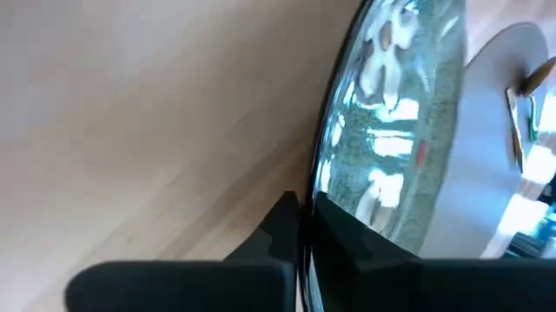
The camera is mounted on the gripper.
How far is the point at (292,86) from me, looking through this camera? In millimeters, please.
roughly 148 mm
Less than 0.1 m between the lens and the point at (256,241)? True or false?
true
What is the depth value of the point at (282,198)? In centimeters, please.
roughly 9.7 cm
